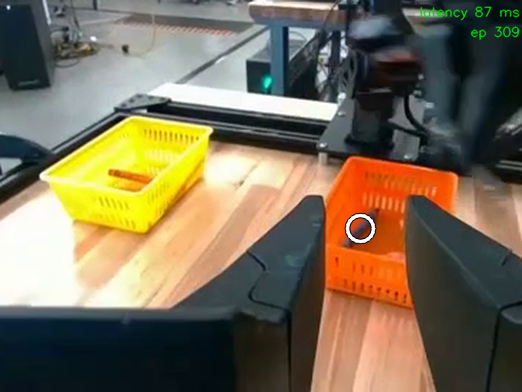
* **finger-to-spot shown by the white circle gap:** 14.0 inches
